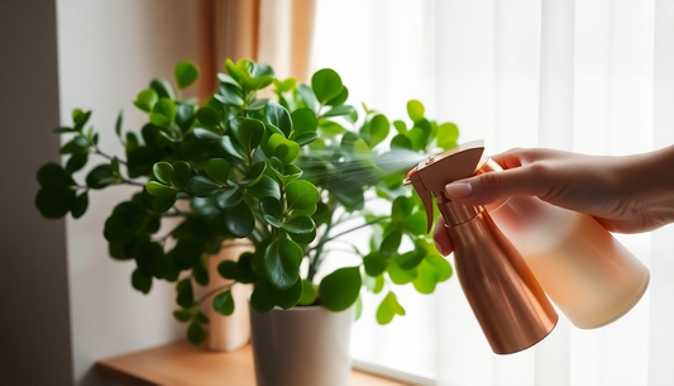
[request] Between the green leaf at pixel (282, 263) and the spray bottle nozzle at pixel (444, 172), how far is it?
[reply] 7.5 in.
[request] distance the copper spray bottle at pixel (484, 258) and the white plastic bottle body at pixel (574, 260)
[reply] 3.2 in.
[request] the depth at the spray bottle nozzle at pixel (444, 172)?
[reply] 33.0 in.
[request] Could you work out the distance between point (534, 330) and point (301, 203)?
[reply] 10.0 in.
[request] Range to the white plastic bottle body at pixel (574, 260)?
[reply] 33.3 in.
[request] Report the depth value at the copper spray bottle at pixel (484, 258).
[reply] 33.0 in.
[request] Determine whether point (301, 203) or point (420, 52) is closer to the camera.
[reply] Point (301, 203).
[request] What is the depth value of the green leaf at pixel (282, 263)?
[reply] 36.3 in.
